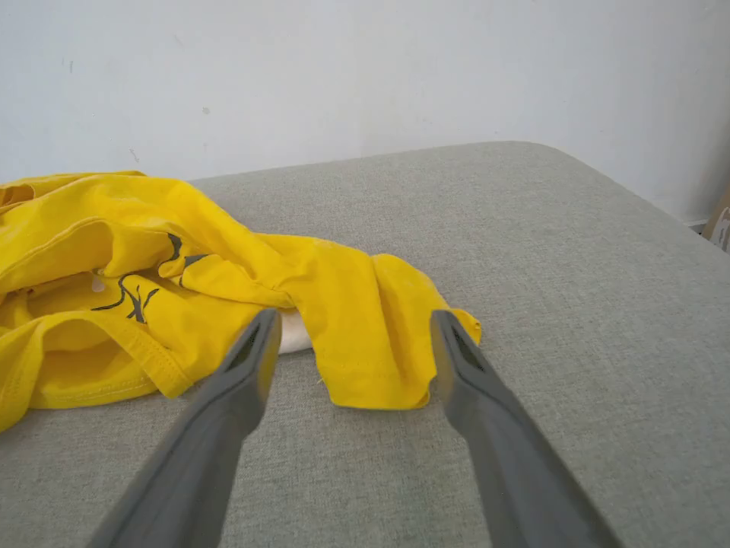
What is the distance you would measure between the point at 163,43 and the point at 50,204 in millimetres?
326

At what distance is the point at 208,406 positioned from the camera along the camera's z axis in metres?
0.074

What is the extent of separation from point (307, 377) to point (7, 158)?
0.627 metres

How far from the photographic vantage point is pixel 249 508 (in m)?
0.148

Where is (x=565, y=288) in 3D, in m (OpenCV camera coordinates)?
(0.122, 0.009, 0.231)

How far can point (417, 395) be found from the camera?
165 mm

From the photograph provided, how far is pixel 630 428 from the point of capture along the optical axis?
166mm

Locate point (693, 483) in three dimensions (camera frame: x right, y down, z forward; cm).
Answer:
(13.1, 8.4, 14.7)

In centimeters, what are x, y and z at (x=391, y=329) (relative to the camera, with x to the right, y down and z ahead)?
(1.2, 2.6, 17.5)

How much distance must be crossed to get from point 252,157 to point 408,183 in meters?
0.310

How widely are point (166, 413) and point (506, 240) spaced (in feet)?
0.769

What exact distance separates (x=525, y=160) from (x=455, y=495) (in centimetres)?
35.2

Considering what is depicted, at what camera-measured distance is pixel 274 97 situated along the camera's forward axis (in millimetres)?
515

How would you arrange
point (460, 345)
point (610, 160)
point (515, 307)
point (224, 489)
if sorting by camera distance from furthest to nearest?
1. point (610, 160)
2. point (515, 307)
3. point (460, 345)
4. point (224, 489)

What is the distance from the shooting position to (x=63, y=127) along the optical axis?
1.644 ft

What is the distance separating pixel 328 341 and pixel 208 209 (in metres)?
0.133

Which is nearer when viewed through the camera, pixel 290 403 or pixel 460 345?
pixel 460 345

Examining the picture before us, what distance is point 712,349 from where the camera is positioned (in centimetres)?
19.5

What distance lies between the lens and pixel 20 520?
14.5 cm

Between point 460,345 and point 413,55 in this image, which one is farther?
point 413,55

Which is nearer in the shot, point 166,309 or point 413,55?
point 166,309

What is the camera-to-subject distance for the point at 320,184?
365mm

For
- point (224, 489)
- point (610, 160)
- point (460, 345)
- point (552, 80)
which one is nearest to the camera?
point (224, 489)
